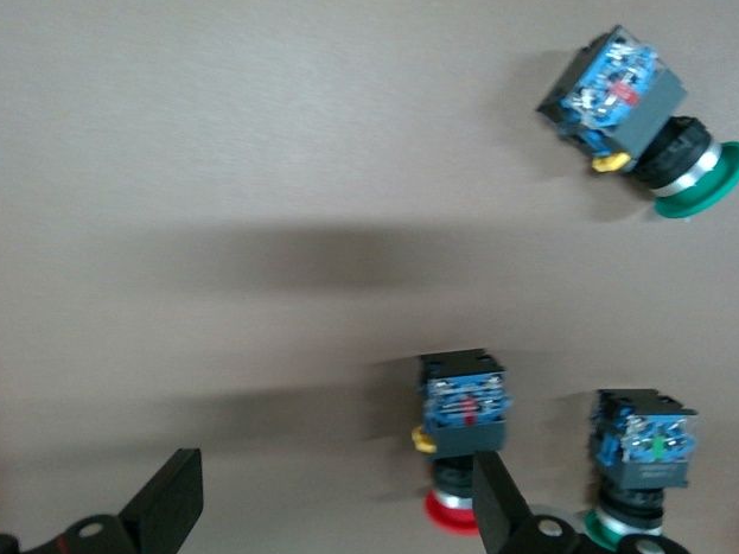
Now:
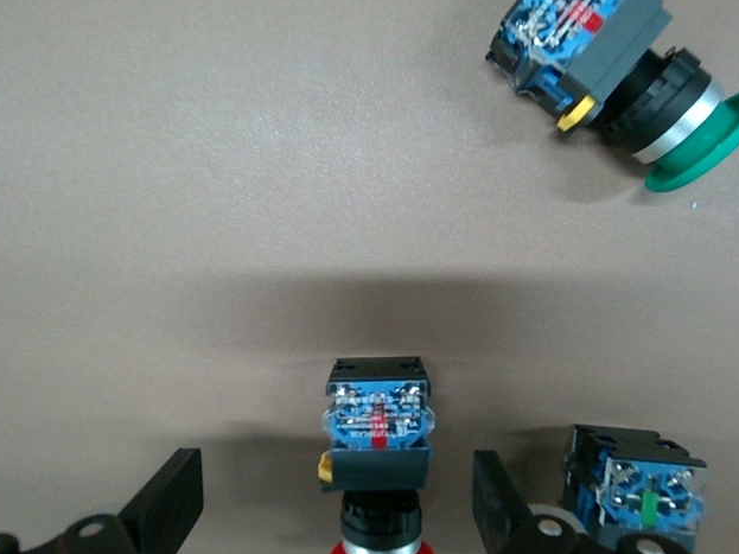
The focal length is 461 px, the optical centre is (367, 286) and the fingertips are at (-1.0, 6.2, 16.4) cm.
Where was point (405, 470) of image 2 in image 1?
[489, 438]
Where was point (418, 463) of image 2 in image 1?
[499, 432]
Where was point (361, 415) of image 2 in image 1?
[455, 401]
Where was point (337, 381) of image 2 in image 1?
[436, 378]
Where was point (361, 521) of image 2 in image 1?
[456, 478]
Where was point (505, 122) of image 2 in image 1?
[549, 161]
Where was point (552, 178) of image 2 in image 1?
[583, 204]
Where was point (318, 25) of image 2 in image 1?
[384, 80]
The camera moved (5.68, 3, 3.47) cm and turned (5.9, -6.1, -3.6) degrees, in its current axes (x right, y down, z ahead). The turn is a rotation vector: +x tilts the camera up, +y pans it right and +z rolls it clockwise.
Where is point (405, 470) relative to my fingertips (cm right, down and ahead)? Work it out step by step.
Match in image 1: (489, 438)
Lens distortion: small
Without the rotation = (489, 438) rotated by (-5.9, 6.1, 3.6) degrees = (537, 509)
Shift in x = 537 - 405 = 132 px
Pixels from centre = 537 - 367 = 170 px
Depth = (focal length · move right - pixels from centre · move ahead) / shift = (461 · 5.68 - 170 · 3.47) / 132 = (2618.48 - 589.9) / 132 = 2028.58 / 132 = 15.4 cm
Right of the camera = (x - centre x) · depth / focal length = (405 - 367) · 15.4 / 461 = 1.3 cm
Down from the camera = (y - centre y) · depth / focal length = (470 - 286) · 15.4 / 461 = 6.1 cm
From the fingertips = (right, down, depth) - fingertips = (1.3, 6.1, 15.4) - (-1.0, 6.2, 16.4) = (2.3, -0.1, -1.0) cm
Is that point where the fingertips would close? maybe
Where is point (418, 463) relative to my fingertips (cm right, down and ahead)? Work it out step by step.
Match in image 1: (499, 432)
Lens distortion: small
Without the rotation = (499, 432) rotated by (-5.9, 6.1, 3.6) degrees = (549, 503)
Shift in x = 549 - 418 = 131 px
Pixels from centre = 549 - 367 = 182 px
Depth = (focal length · move right - pixels from centre · move ahead) / shift = (461 · 5.68 - 182 · 3.47) / 131 = (2618.48 - 631.54) / 131 = 1986.94 / 131 = 15.2 cm
Right of the camera = (x - centre x) · depth / focal length = (418 - 367) · 15.2 / 461 = 1.7 cm
Down from the camera = (y - centre y) · depth / focal length = (463 - 286) · 15.2 / 461 = 5.8 cm
From the fingertips = (right, down, depth) - fingertips = (1.7, 5.8, 15.2) - (-1.0, 6.2, 16.4) = (2.7, -0.4, -1.2) cm
Is that point where the fingertips would close? maybe
